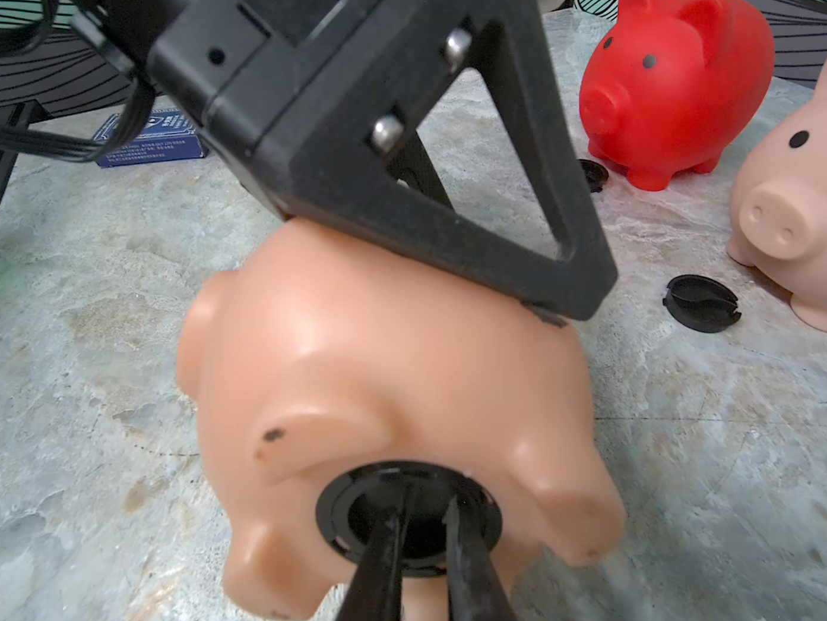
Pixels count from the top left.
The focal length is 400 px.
Prompt: Please say if the black plug @ <337, 518> is on the left or right of the tool. Tell me briefly.
Response: Left, no doubt.

Prompt: The black plug @ <337, 518> is how far from the camera, in mm? Answer in a sentence.
Response: It's about 88mm away.

